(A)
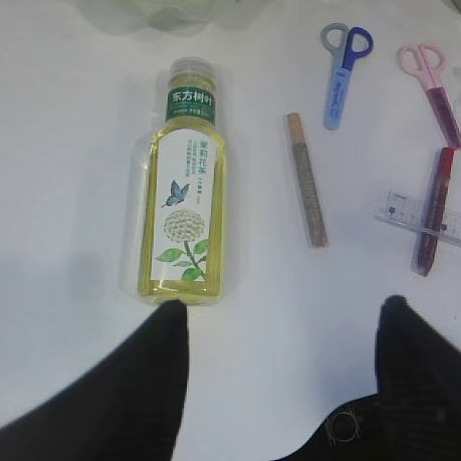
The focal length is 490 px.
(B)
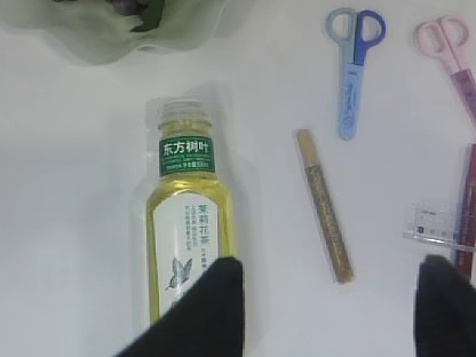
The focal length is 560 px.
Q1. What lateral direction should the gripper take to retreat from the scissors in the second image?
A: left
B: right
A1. A

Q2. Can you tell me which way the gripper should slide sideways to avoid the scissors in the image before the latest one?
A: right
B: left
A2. B

